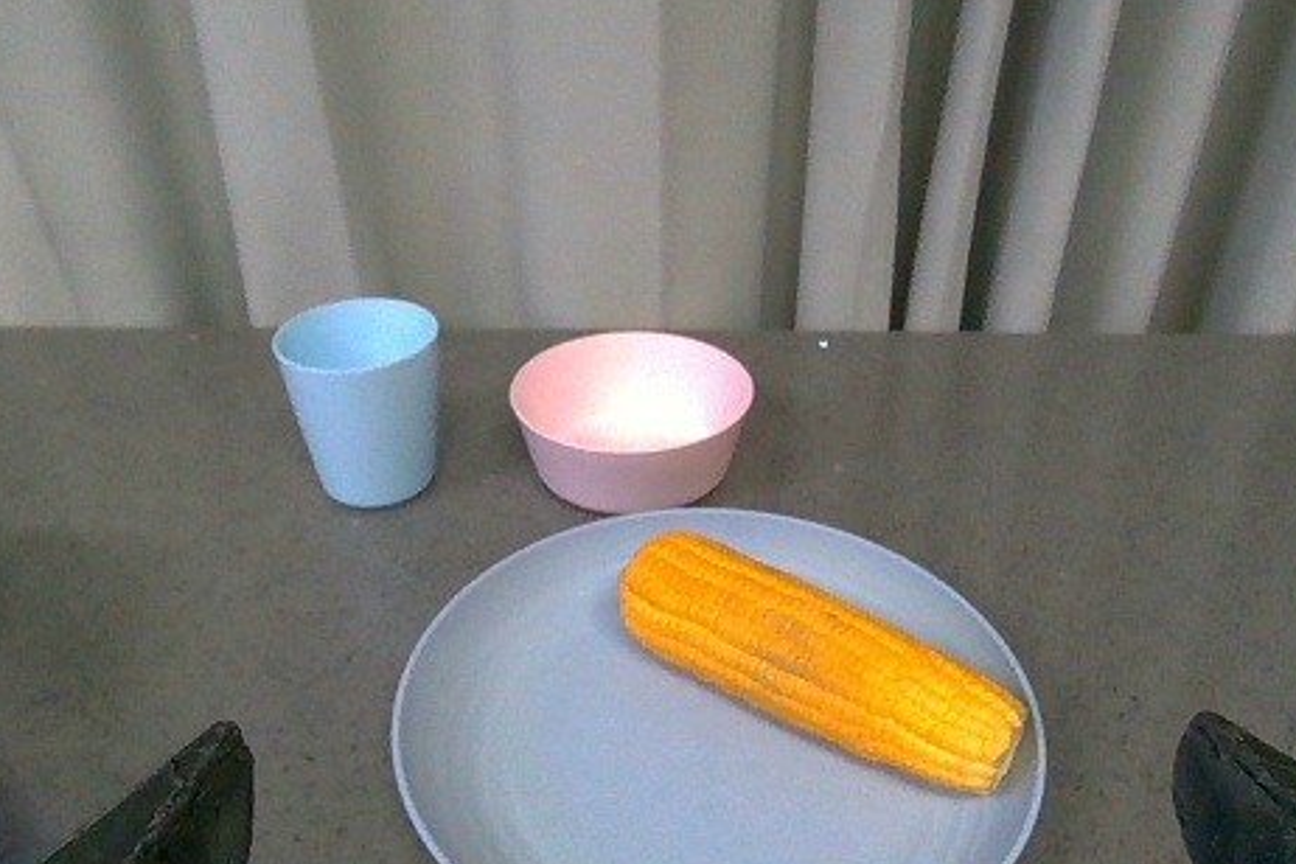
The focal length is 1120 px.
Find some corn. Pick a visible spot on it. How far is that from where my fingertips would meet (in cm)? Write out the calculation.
Where the fingertips would meet: pixel (705, 749), depth: about 10.0 cm
Corn: pixel (739, 624), depth: about 40.4 cm
Forward = object depth - fingertip depth = 40.4 - 10.0 = 30.4 cm
Right of the fingertips: about 3.6 cm
Down from the fingertips: about 2.3 cm
Distance = sqrt(forward^2 + right^2 + down^2) = sqrt(30.4^2 + 3.6^2 + 2.3^2) = 30.7 cm
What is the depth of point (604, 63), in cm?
61.7
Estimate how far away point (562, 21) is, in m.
0.605
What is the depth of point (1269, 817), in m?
0.086
